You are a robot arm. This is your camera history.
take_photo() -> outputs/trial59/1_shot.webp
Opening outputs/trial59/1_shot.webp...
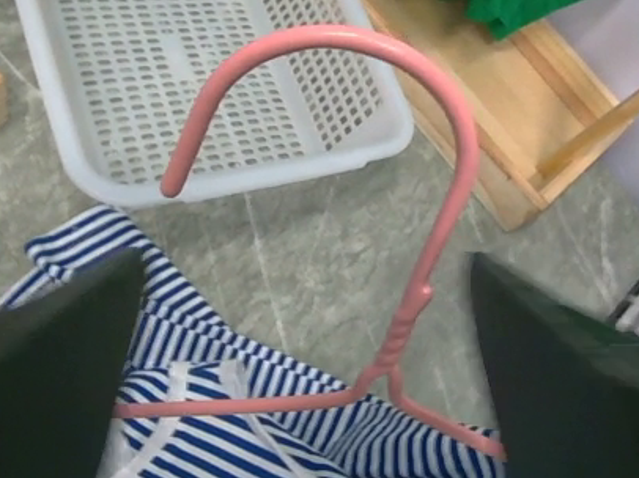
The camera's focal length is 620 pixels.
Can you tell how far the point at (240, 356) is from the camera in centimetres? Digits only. 44.2
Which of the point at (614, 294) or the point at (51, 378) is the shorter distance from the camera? point at (51, 378)
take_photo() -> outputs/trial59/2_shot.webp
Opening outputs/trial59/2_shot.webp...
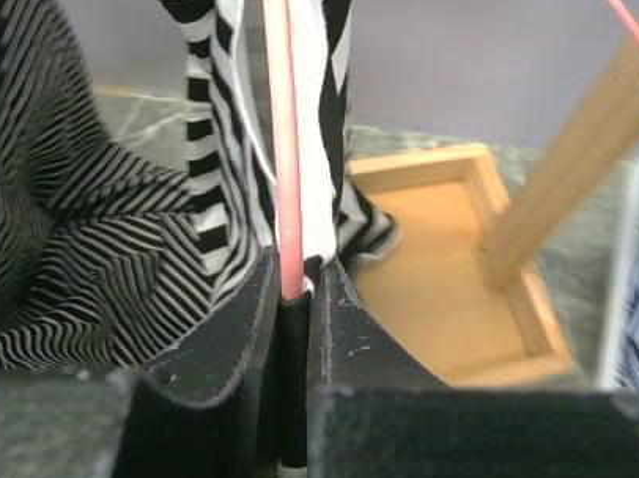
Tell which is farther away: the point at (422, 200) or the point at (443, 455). point at (422, 200)
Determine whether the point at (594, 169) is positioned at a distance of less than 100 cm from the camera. yes
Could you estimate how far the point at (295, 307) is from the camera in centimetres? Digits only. 10.7
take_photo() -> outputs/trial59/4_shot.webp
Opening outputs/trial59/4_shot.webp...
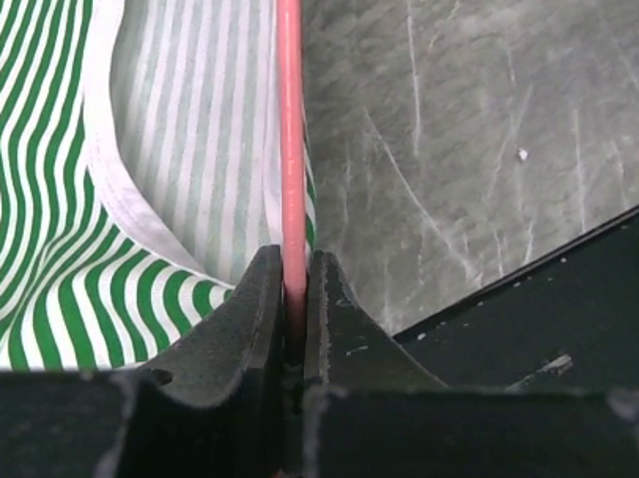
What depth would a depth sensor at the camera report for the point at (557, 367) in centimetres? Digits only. 44.2
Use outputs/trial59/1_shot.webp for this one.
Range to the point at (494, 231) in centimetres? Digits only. 61.7
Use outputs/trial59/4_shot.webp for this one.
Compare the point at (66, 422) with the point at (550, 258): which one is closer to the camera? point at (66, 422)
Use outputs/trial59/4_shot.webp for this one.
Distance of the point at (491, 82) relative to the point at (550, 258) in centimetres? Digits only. 13.5
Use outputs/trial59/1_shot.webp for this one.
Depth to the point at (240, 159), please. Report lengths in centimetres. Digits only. 52.3
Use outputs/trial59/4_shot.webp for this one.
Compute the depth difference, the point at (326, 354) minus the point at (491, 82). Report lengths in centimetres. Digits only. -35.3
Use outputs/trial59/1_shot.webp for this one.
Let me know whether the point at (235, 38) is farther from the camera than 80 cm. no
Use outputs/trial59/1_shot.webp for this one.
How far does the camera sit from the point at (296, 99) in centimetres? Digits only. 56.6
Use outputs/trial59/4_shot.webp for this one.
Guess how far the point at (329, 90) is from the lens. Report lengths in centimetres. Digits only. 41.3
